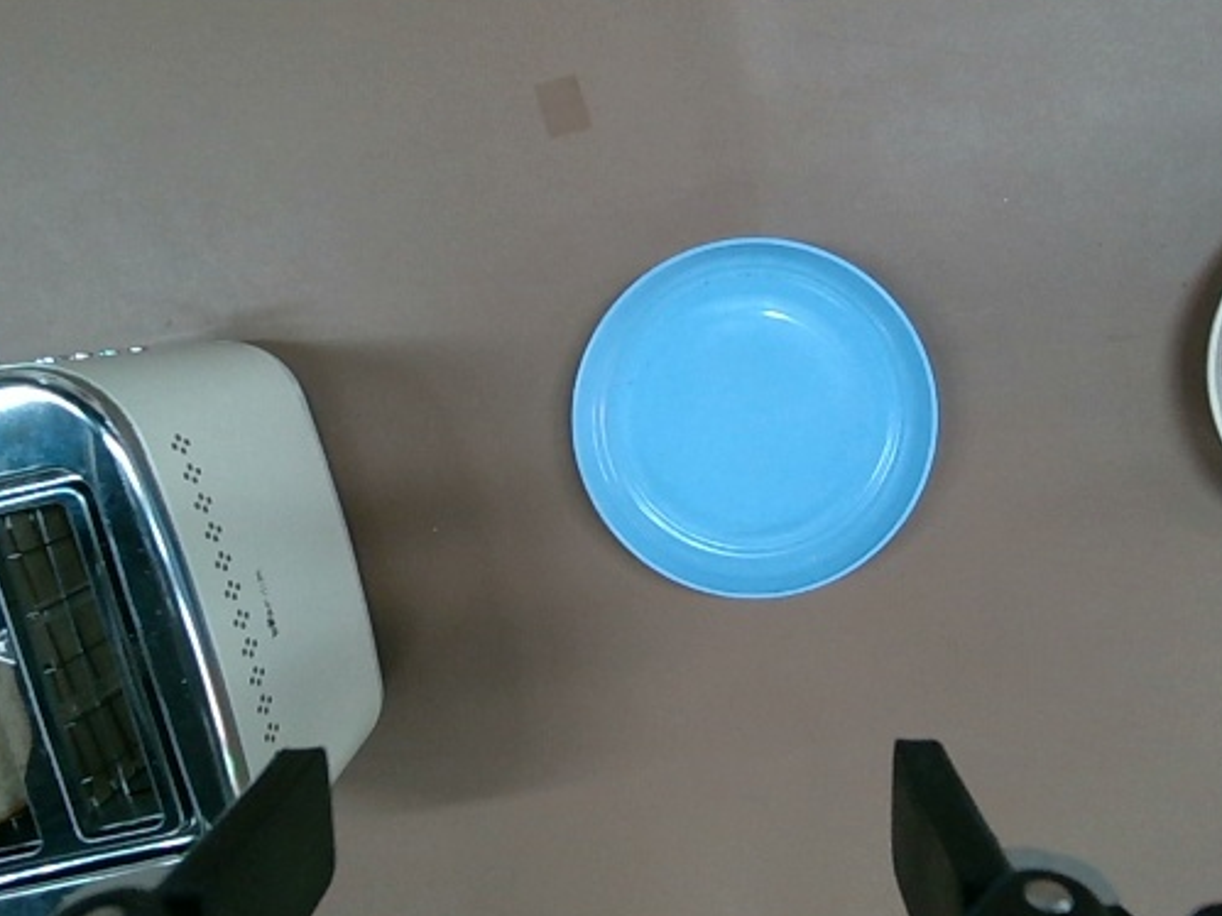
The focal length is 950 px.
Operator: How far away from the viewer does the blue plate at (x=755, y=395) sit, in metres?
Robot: 0.531 metres
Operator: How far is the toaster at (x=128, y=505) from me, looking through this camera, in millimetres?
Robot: 367 millimetres
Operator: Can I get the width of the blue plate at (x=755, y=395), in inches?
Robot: 7.8 inches
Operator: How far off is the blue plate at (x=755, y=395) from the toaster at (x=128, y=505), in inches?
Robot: 12.1 inches
